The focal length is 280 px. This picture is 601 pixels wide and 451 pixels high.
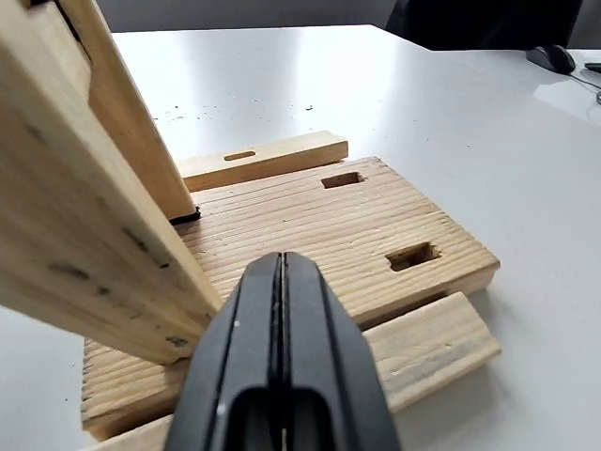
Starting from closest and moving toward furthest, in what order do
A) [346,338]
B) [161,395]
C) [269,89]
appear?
1. [346,338]
2. [161,395]
3. [269,89]

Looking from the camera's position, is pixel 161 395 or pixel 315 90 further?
pixel 315 90

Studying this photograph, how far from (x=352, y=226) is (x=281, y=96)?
315mm

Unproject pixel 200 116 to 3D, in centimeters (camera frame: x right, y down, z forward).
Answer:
(-11.3, -16.0, 35.9)

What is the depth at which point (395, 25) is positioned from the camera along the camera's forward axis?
0.906 meters

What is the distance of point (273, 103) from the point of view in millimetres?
393

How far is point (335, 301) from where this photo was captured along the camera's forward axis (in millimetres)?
71

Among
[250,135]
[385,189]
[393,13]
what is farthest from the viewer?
[393,13]

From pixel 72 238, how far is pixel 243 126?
0.311 meters

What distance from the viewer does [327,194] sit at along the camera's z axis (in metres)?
0.200

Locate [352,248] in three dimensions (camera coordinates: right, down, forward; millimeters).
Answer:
(35, 3, 162)

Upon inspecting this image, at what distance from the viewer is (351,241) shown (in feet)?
0.546

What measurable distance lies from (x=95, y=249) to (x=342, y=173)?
18.0cm

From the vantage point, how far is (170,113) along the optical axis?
0.362 meters

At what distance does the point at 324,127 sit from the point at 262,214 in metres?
0.219

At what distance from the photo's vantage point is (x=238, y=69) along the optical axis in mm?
474

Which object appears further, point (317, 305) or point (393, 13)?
point (393, 13)

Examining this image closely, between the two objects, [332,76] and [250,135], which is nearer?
[250,135]

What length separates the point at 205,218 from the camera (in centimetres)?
18.2

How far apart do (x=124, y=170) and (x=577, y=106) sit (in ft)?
2.079

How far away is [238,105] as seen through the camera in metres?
0.385

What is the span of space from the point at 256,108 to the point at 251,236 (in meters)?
0.276

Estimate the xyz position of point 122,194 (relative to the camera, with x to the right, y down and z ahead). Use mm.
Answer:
(-40, -12, 69)
